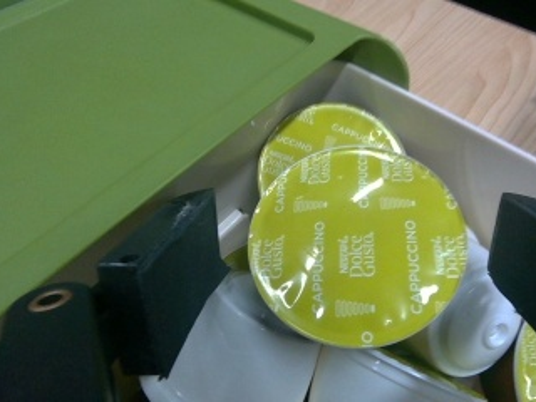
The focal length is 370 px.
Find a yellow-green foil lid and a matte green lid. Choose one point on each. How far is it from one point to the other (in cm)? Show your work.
Yellow-green foil lid: at (357, 245), depth: about 8.7 cm
Matte green lid: at (116, 86), depth: about 11.1 cm
Difference in the image plane: about 8.5 cm
Depth difference = 11.1 - 8.7 = 2.4 cm
Straight-line distance = sqrt(difference in the image plane^2 + depth difference^2) = sqrt(8.5^2 + 2.4^2) = 8.8 cm
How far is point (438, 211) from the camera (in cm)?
9.0
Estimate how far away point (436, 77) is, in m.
0.306
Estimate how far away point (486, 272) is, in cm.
10.6
